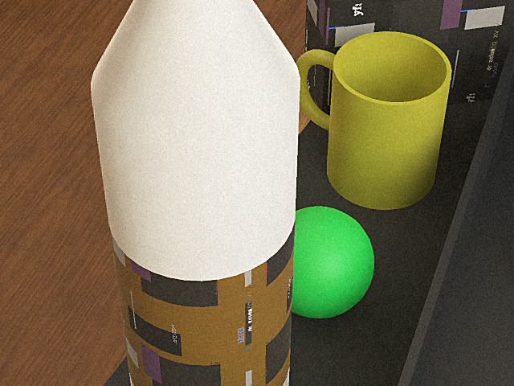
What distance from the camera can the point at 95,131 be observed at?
2020mm

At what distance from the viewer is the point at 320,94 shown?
78.1 cm

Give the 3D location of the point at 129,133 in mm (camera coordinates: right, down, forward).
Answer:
(-50, -24, 434)

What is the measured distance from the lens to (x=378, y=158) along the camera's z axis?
699mm

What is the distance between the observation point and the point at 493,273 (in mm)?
687

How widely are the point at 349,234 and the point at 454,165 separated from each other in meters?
0.16

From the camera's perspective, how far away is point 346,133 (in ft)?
2.30

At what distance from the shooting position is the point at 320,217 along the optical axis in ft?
2.08

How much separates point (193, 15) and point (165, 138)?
50mm

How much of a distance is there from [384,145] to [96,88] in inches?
11.09

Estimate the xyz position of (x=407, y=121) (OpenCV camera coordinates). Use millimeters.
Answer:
(93, -44, 677)

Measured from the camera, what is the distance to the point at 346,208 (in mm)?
732

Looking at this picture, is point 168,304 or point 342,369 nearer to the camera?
point 168,304

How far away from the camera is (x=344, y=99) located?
68.5 cm

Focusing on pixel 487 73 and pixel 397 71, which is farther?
pixel 487 73

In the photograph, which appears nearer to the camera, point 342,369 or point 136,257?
point 136,257

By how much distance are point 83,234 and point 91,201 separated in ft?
0.26
